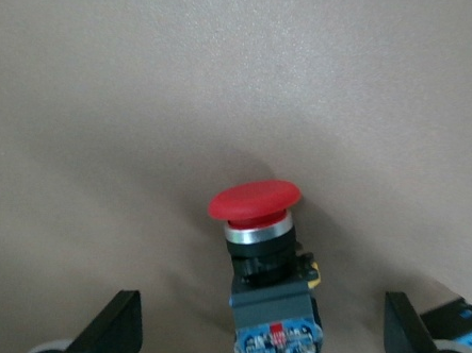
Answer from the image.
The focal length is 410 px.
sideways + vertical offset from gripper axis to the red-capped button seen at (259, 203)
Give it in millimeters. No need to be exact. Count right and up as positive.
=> -2, +38
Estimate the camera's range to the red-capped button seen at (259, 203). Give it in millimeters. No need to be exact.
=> 169
